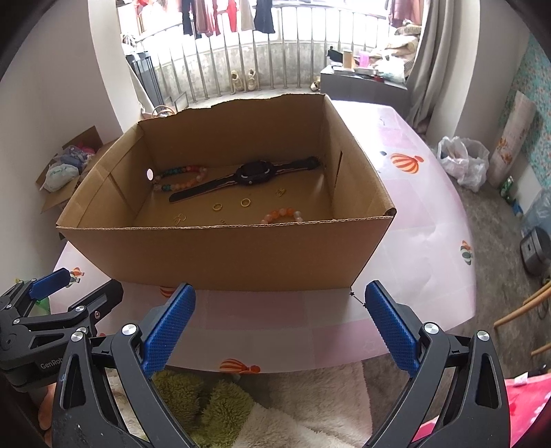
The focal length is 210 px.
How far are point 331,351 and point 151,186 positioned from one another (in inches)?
14.00

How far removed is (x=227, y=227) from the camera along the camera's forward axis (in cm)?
11.8

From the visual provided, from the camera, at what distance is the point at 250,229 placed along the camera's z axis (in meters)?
0.119

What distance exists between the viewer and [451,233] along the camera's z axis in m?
0.232

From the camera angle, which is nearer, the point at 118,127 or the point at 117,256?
the point at 117,256

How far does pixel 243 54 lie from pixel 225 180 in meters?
2.290

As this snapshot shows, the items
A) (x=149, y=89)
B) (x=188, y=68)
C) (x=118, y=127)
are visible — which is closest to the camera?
(x=118, y=127)

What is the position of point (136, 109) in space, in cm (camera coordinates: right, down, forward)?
(-91.4, -76.2, 95.5)

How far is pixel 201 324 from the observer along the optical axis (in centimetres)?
18.5

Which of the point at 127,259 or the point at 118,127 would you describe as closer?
the point at 127,259

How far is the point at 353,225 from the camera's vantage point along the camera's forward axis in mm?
115

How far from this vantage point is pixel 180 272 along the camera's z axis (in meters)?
0.172

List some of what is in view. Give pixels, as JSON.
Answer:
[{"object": "orange bead bracelet", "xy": [283, 214]}]

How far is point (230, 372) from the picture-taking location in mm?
157

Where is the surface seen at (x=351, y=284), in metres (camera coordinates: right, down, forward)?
(0.069, 0.053, 0.196)

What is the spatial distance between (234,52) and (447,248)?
98.01 inches

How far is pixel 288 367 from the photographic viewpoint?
159mm

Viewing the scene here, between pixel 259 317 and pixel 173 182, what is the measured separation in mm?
256
